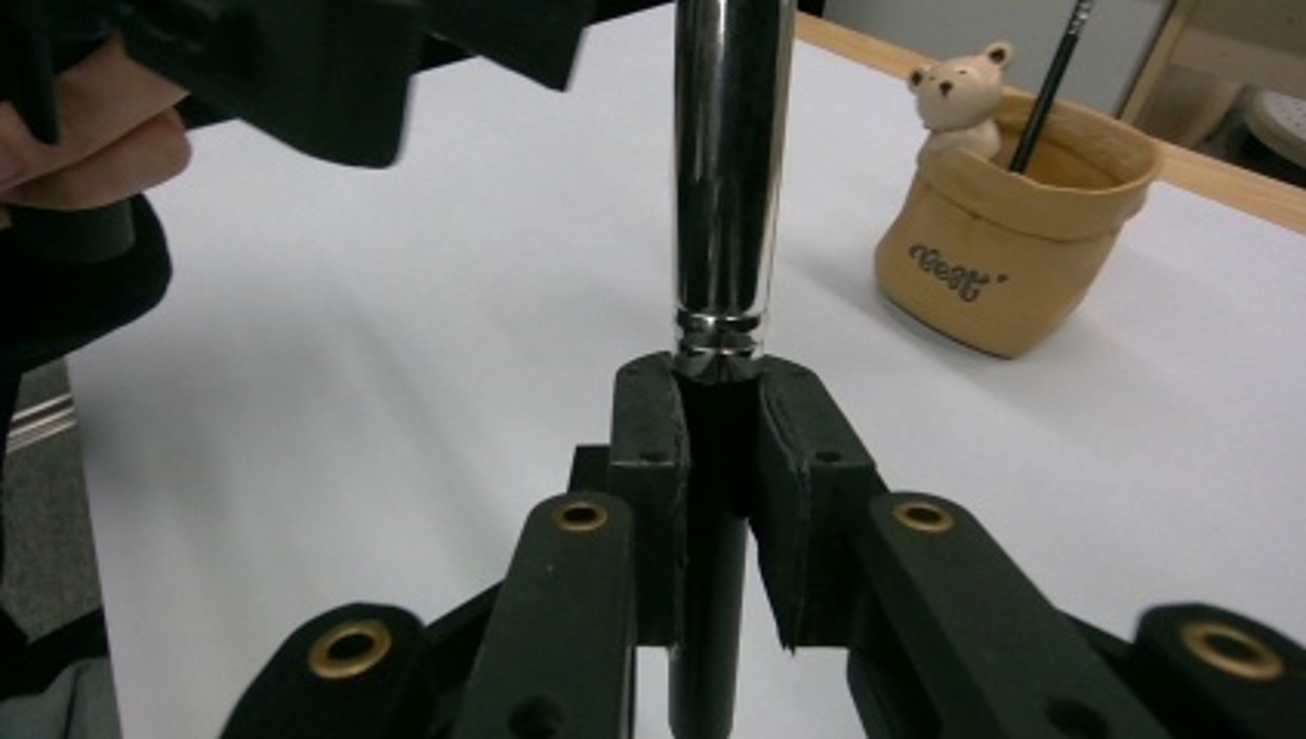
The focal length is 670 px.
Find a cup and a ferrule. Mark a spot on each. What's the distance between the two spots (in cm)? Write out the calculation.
Cup: at (1008, 257), depth ≈ 23.8 cm
Ferrule: at (734, 170), depth ≈ 6.9 cm
Difference across the image ≈ 12.1 cm
Depth difference = 23.8 − 6.9 = 16.9 cm
Distance = √(difference across the image² + depth difference²) = √(12.1² + 16.9²) = 20.8 cm
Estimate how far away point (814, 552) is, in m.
0.075
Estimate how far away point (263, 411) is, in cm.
25.9
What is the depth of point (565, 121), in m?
0.428
